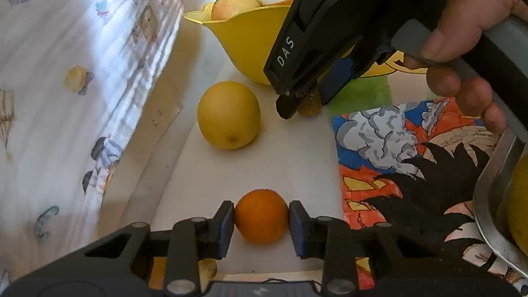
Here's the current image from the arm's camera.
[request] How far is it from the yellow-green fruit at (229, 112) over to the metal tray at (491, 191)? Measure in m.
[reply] 0.193 m
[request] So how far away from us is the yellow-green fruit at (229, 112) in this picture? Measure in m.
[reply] 0.206 m
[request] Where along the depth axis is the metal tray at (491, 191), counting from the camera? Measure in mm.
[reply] 118 mm
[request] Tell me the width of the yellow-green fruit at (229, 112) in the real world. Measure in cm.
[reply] 5.1 cm
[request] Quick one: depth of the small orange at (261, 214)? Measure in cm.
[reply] 14.1 cm
